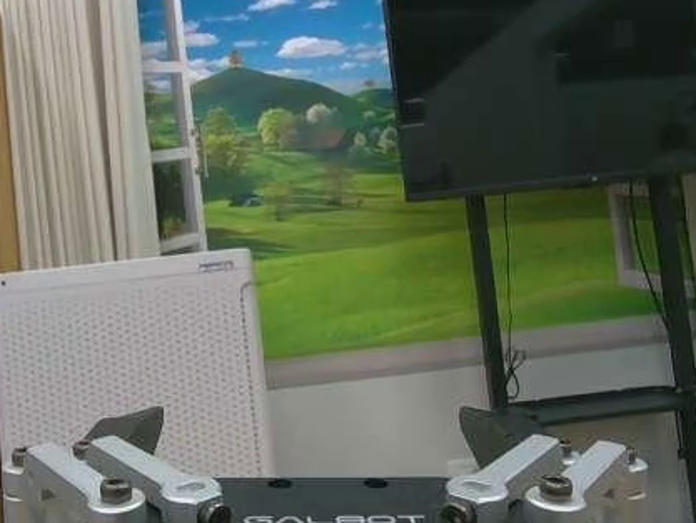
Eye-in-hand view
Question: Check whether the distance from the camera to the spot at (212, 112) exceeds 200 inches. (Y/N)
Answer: N.

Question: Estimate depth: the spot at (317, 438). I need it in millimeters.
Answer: The camera is 1855 millimeters from the spot at (317, 438).

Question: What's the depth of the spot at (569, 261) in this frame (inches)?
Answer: The depth is 76.4 inches.

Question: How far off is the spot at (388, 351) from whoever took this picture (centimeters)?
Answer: 188.3 centimeters, roughly.

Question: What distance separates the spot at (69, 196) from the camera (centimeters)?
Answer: The depth is 167.0 centimeters.

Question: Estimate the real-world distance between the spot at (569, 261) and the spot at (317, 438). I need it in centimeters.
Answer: approx 87.6 centimeters

